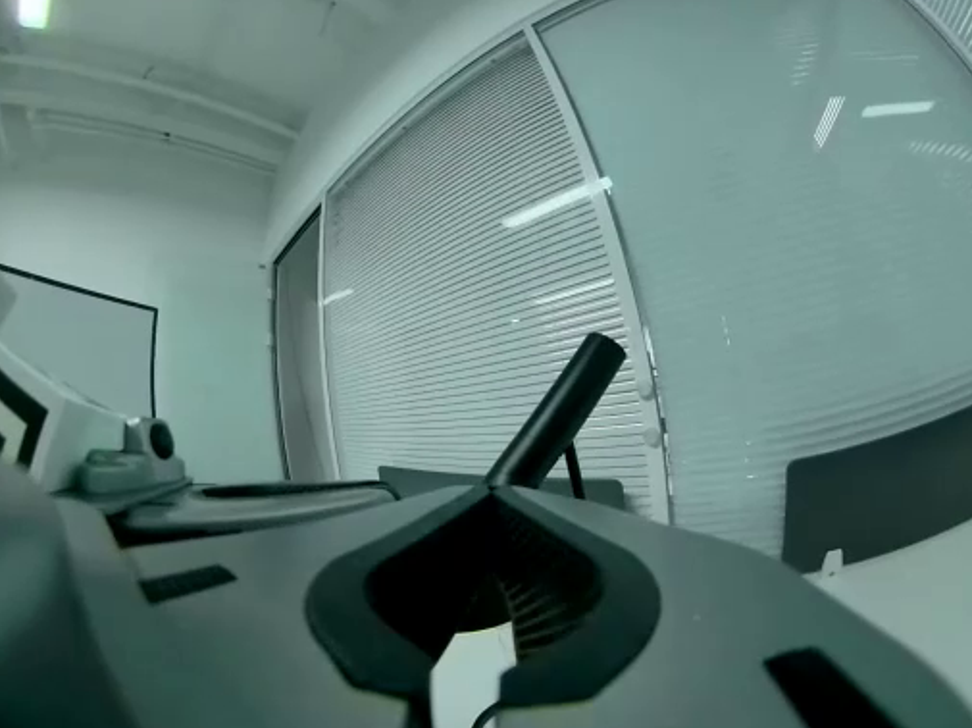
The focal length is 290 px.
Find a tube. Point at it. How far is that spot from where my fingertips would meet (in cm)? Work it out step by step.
Where the fingertips would meet: pixel (482, 485), depth ≈ 10.7 cm
Tube: pixel (555, 411), depth ≈ 24.8 cm
Forward = object depth - fingertip depth = 24.8 - 10.7 = 14.1 cm
Right of the fingertips ≈ 5.5 cm
Down from the fingertips ≈ 0.1 cm
Total distance = sqrt(forward^2 + right^2 + down^2) = sqrt(14.1^2 + 5.5^2 + 0.1^2) = 15.1 cm
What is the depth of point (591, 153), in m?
0.588
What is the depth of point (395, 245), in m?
0.966
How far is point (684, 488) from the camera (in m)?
0.486
